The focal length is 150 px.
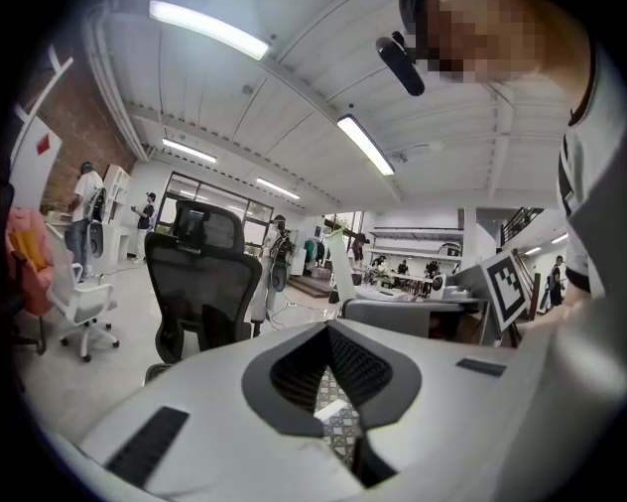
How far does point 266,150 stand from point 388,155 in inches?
84.98

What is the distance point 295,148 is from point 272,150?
1.572 ft

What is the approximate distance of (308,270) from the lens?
542.4cm

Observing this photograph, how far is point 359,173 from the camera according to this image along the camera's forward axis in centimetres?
266.4

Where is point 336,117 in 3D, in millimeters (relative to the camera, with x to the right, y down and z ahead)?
(266, -1595, 1403)

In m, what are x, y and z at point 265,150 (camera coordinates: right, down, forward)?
(-0.931, -1.921, 2.459)

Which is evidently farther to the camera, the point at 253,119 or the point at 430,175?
the point at 430,175

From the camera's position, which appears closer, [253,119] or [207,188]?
[253,119]

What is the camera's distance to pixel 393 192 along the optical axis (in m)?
2.685

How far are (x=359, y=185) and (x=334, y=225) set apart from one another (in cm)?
198.3

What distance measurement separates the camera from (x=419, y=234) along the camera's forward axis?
2391 mm

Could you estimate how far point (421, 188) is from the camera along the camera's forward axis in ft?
8.128

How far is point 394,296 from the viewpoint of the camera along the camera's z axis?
1559mm

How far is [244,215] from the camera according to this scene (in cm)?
438.6

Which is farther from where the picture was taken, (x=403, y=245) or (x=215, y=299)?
(x=403, y=245)

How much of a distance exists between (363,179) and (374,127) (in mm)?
1354

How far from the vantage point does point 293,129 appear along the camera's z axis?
1.863 m
